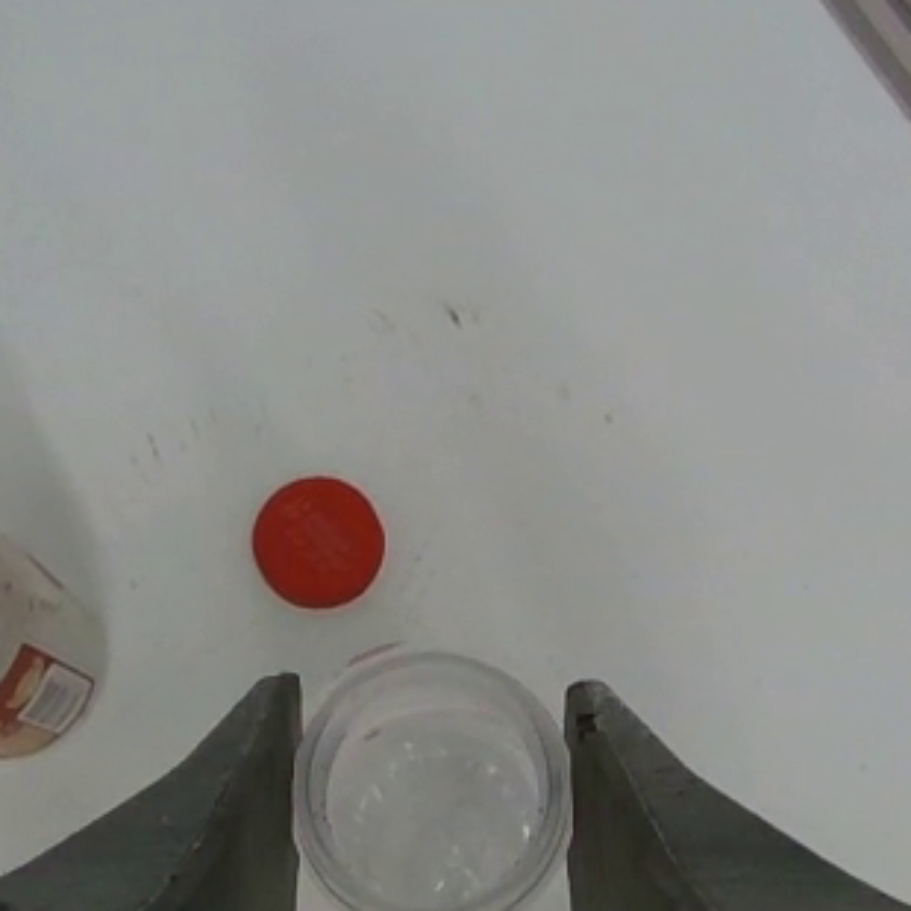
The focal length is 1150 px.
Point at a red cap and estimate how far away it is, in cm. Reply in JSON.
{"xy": [318, 542], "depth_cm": 35.0}
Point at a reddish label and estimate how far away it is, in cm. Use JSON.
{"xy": [36, 703], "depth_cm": 31.2}
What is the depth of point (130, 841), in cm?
9.2
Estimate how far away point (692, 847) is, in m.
0.090
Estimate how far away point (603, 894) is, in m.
0.106
